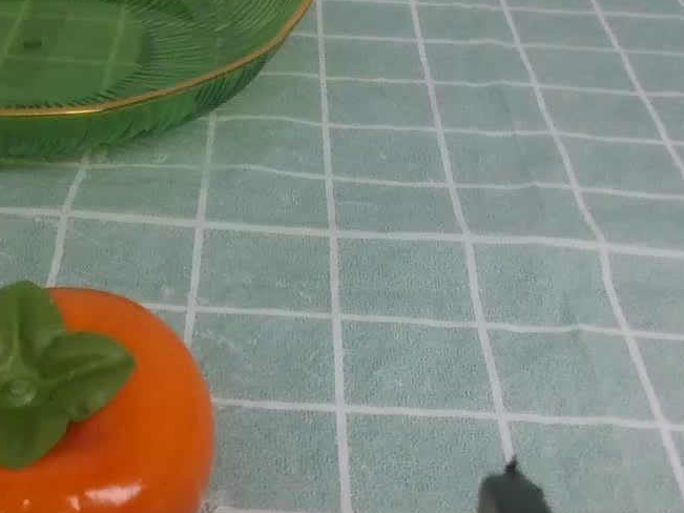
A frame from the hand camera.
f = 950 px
lens-to-persimmon at pixel 15,476 distance ... 18.7 cm
the point at 380,217 vs the point at 535,436 depth delta ... 7.4 cm
the point at 446,347 depth (from camera) ... 31.1 cm
camera-to-point at 434,136 distance ... 40.8 cm
3D distance between the point at 446,347 and the persimmon at pixel 15,476 ... 16.0 cm
distance the point at 535,436 to the point at 380,217 ... 10.9 cm
the point at 532,44 z-depth ... 47.9 cm
camera range to the point at 482,413 ... 29.1 cm
